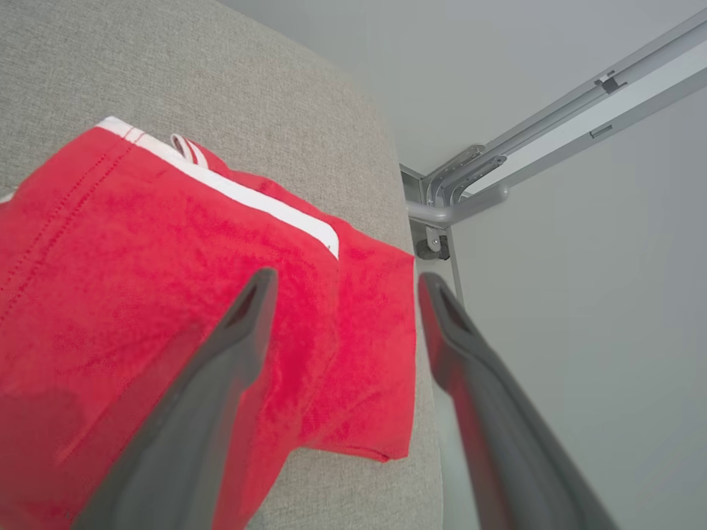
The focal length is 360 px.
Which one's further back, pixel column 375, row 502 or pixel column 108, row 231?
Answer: pixel column 375, row 502
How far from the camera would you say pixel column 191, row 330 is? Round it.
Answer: 14 cm
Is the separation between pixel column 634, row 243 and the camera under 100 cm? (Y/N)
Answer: Y
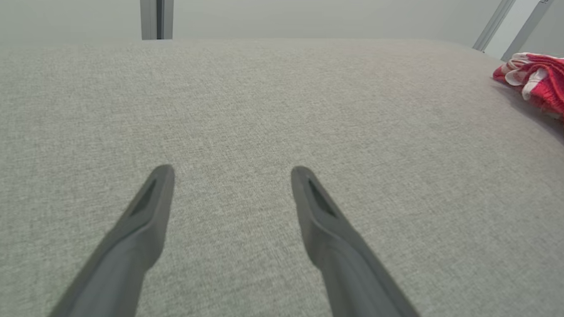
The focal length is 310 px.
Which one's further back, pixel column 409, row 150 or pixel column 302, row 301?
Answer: pixel column 409, row 150
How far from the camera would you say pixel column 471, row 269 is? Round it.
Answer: 18 cm
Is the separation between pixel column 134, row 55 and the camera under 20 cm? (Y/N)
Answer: N
